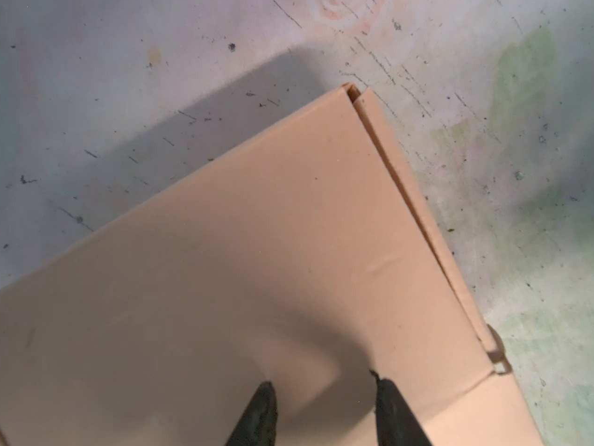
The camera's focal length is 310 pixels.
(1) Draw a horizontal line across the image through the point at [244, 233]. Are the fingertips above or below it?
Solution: below
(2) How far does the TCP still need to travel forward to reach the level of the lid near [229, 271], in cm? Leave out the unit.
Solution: 1.4
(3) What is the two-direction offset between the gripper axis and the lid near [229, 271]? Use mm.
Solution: left by 29, up by 29
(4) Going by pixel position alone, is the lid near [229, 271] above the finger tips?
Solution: yes
